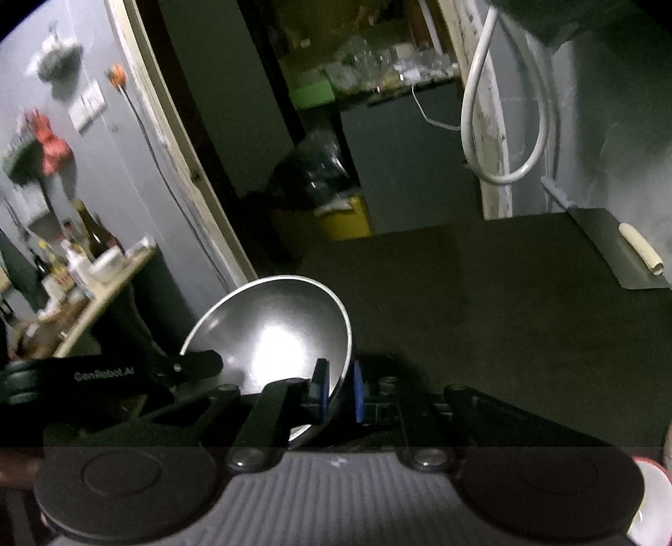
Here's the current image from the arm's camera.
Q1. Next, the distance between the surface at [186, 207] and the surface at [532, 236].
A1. 80.7 cm

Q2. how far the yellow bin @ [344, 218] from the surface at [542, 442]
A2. 165.2 cm

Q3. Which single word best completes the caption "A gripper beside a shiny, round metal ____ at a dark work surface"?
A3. Bowl

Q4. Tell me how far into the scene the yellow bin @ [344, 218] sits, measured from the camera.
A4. 165.0 cm

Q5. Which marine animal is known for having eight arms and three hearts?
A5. The octopus is known for having eight arms and three hearts.

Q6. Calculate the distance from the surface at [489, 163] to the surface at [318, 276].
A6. 47.5 cm

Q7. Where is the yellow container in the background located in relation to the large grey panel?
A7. The yellow container is next to the grey panel, near its lower left side.

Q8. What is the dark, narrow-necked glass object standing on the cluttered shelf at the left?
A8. A bottle

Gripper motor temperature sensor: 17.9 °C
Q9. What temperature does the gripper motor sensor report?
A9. The gripper motor sensor reports a temperature of 17.9 °C.

